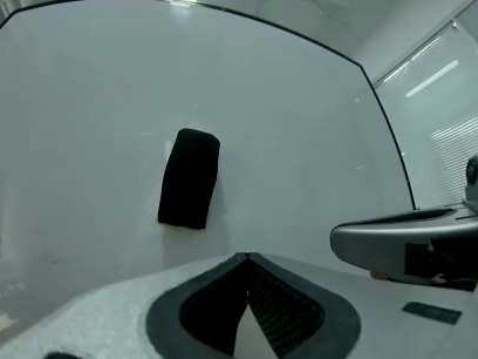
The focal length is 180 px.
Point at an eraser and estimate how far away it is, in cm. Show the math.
Position in the image: (188, 177)
Opposite edges: (178, 225), (201, 131)
Size in pixels = sqrt((201 - 178)^2 + (225 - 131)^2) = 97 px
True size: about 11.3 cm
Depth = focal length * true size / size in pixels = 180 * 11.3 / 97 = 21.0 cm
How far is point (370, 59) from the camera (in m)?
1.56
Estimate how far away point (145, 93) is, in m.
0.23
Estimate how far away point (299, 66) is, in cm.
39.3
